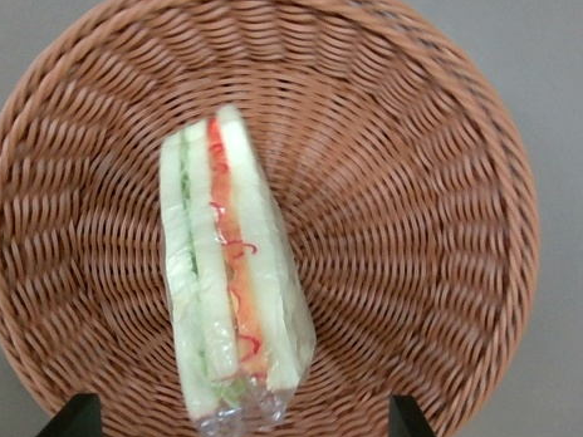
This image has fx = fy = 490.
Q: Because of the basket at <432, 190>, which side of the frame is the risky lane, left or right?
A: right
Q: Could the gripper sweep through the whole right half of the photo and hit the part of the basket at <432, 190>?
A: yes
